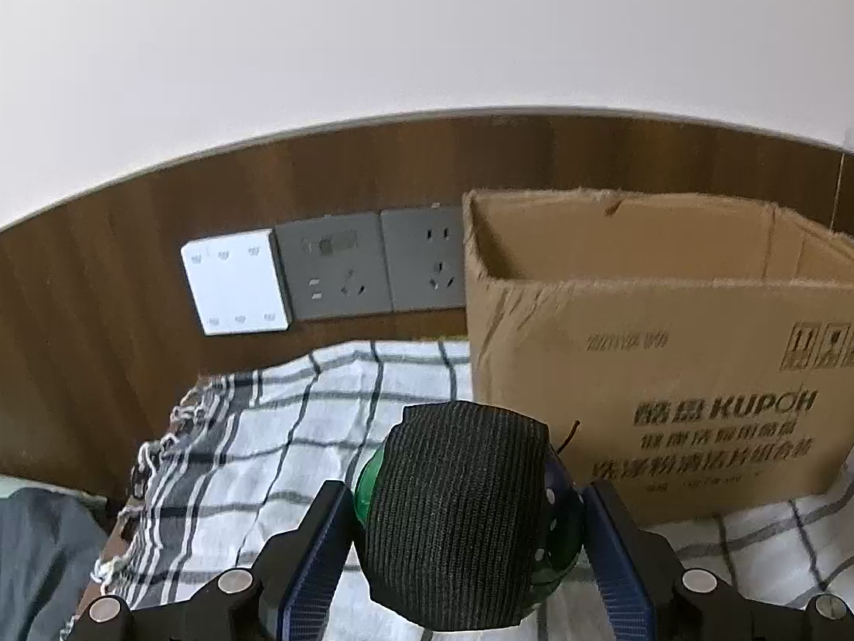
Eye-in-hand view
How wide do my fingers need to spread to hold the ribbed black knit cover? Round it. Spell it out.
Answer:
Four centimetres
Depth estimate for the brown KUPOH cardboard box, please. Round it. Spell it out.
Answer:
Seventeen centimetres
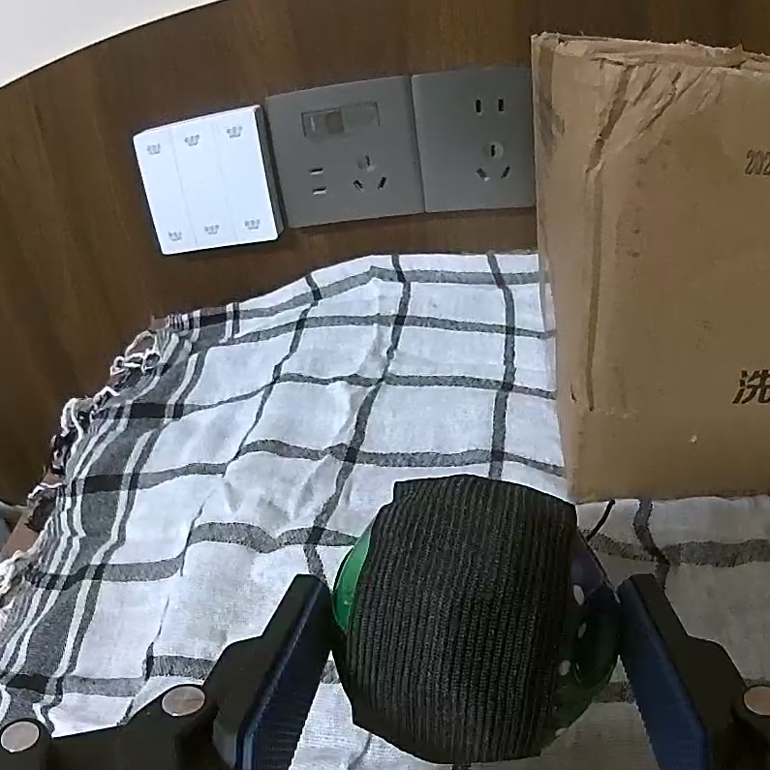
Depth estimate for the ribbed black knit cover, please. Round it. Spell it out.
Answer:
Nine centimetres
